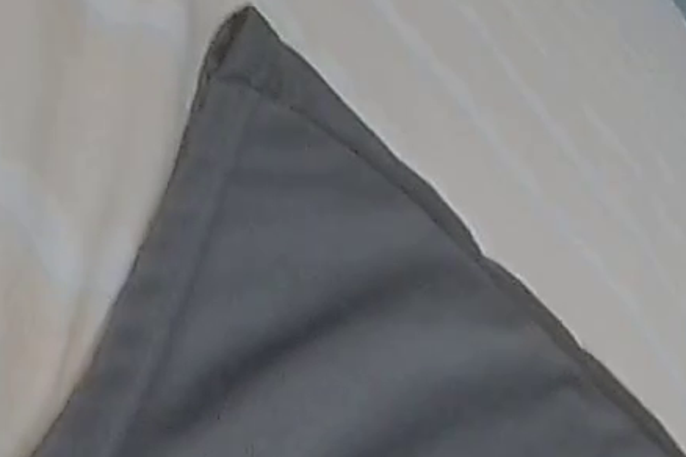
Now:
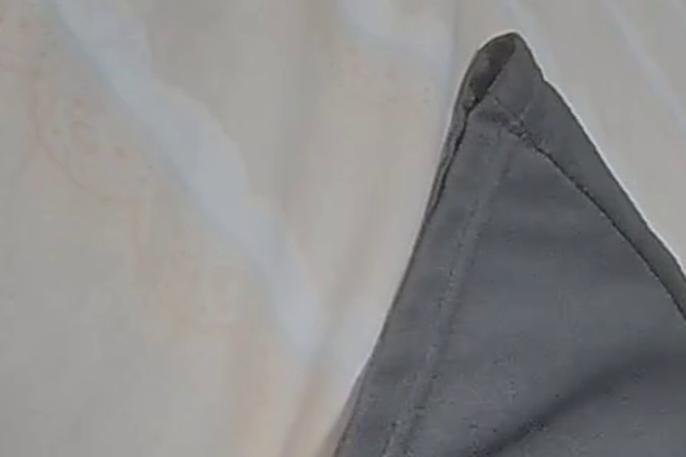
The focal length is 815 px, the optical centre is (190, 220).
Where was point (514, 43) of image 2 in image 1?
[249, 14]
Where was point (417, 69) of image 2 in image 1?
[155, 44]
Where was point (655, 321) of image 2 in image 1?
[417, 240]
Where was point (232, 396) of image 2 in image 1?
[4, 329]
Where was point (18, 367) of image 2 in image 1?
out of view
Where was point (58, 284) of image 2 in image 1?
out of view
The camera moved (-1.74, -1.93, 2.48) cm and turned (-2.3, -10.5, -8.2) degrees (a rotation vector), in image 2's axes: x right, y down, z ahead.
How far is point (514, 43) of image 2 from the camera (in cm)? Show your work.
Same point in image 1: (249, 14)
Lens distortion: too large to triangulate
Estimated depth ≈ 22.6 cm
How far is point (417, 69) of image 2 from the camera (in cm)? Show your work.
Same point in image 1: (155, 44)
Lens distortion: too large to triangulate
Estimated depth ≈ 20.4 cm
